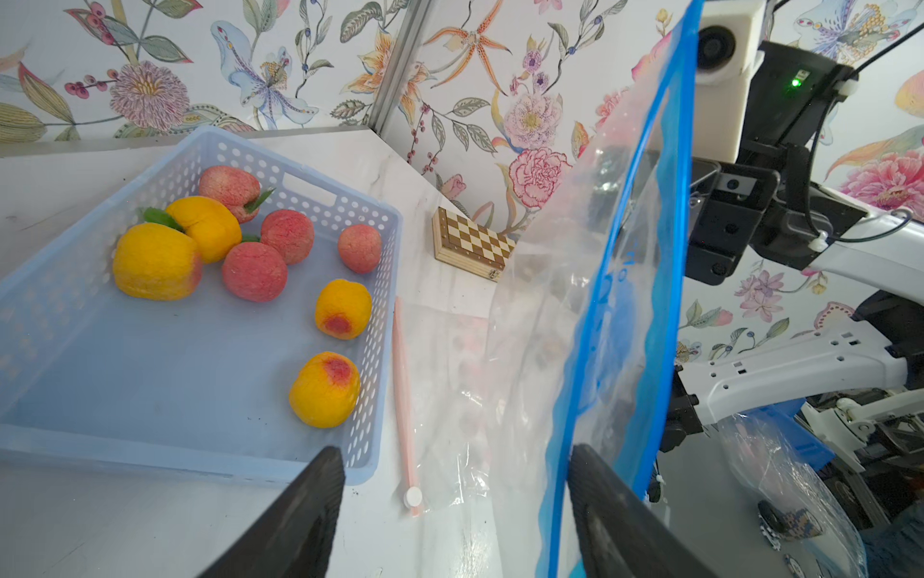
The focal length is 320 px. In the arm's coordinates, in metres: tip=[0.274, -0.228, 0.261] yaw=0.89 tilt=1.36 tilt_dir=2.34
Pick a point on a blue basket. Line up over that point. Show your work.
Blue basket: at (200, 461)
Spot straight below the gripper: below the picture
Error right in the picture: about -0.086 m
Error up in the picture: about 0.043 m
Picture right, in the arm's axes = (cos(yaw), sin(yaw)) = (cos(0.89), sin(0.89)) = (0.629, 0.777)
Picture up, in the arm's axes = (-sin(yaw), cos(yaw)) = (-0.777, 0.629)
Move = error right * picture right + error up * picture up = -0.086 * (0.629, 0.777) + 0.043 * (-0.777, 0.629) = (-0.088, -0.040) m
Target = tip + move = (0.274, -0.228) + (-0.088, -0.040) = (0.186, -0.268) m
Length of the move = sqrt((-0.088)^2 + (-0.040)^2) = 0.097 m
Already lined up (within 0.02 m)? 0.097 >= 0.02, so no
